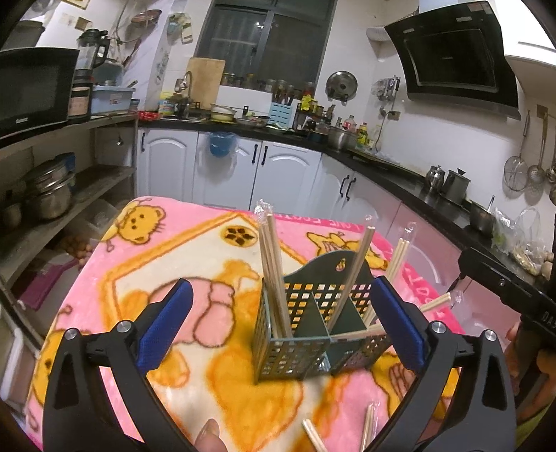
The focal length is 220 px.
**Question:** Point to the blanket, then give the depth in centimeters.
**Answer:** (144, 280), 32 cm

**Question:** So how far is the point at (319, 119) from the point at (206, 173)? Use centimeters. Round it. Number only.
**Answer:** 106

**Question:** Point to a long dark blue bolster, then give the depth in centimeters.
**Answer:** Not in this picture.

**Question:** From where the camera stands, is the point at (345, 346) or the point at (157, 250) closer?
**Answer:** point at (345, 346)

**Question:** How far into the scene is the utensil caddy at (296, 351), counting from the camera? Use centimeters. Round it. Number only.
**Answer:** 19

